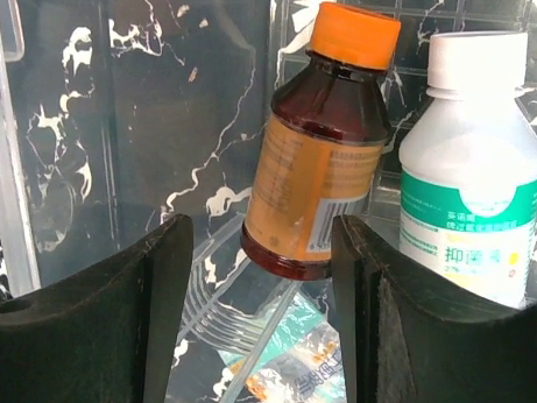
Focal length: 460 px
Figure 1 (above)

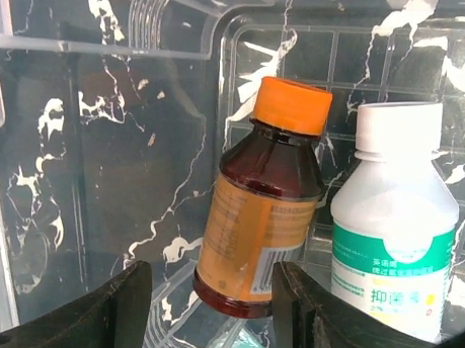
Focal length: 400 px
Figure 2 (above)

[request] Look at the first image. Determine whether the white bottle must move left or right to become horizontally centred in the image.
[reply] Left
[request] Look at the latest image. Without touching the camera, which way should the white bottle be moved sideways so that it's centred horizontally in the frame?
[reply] Left
